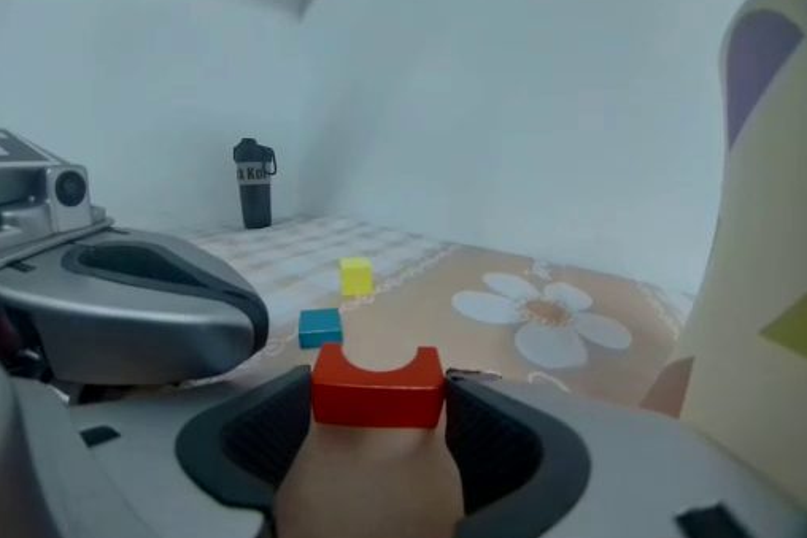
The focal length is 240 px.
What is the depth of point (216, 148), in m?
0.544
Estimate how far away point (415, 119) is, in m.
0.453
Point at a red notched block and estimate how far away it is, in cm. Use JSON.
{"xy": [377, 386], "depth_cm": 10.6}
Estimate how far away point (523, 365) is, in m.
0.138
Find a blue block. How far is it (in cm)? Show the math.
Position in the image: (320, 327)
Endpoints: (298, 330), (341, 325)
Size in pixels = √((341 − 298)² + (330 − 325)²) = 43 px
True size ≈ 3.0 cm
Depth = focal length × true size ÷ size in pixels = 240 × 3.0 ÷ 43 = 16.7 cm
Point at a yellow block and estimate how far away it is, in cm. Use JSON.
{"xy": [356, 273], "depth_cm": 23.4}
